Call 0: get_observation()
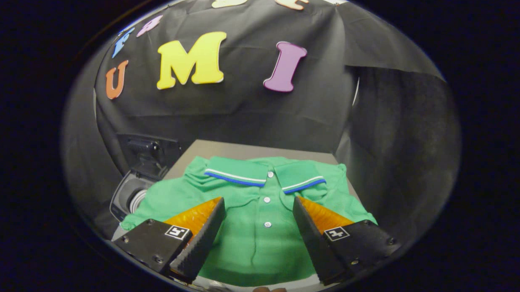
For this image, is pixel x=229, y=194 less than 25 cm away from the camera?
Yes.
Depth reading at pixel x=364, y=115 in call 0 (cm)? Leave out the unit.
46.5
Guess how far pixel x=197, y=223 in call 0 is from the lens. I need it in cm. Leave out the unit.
8.0
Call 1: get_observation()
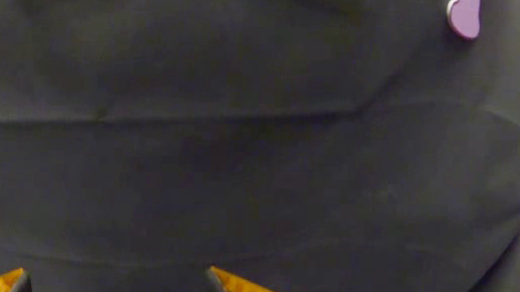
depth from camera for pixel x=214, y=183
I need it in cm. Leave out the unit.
39.3
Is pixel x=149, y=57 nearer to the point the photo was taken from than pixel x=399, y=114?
Yes.
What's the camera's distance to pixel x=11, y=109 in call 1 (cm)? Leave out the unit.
27.2
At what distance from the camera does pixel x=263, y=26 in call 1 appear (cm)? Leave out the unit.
30.9
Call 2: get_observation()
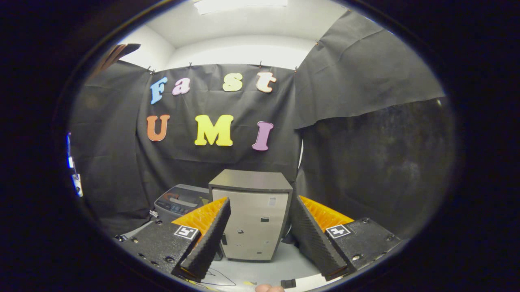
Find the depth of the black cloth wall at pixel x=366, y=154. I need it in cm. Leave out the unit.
43.7
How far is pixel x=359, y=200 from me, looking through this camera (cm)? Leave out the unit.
43.5
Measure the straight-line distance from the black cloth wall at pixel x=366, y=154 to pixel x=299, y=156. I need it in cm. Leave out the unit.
75.6
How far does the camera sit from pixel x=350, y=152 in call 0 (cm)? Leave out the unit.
59.1
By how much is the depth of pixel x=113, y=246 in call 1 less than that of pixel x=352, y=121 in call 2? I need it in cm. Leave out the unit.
11.8
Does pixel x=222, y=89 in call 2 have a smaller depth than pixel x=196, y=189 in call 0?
No.
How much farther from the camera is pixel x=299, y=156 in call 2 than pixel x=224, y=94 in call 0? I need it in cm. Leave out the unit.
59.7
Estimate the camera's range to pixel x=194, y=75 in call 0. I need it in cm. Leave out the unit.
49.3
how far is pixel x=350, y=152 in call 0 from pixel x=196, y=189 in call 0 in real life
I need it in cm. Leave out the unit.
70.3
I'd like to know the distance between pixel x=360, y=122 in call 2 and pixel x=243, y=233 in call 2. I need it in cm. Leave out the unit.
93.2
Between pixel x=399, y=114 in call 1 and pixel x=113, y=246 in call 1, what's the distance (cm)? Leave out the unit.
45.8
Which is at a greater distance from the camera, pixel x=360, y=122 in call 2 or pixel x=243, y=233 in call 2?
pixel x=243, y=233 in call 2
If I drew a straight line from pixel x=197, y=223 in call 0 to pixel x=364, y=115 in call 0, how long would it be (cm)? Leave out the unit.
68.6
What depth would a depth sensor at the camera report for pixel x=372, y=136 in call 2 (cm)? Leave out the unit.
39.4
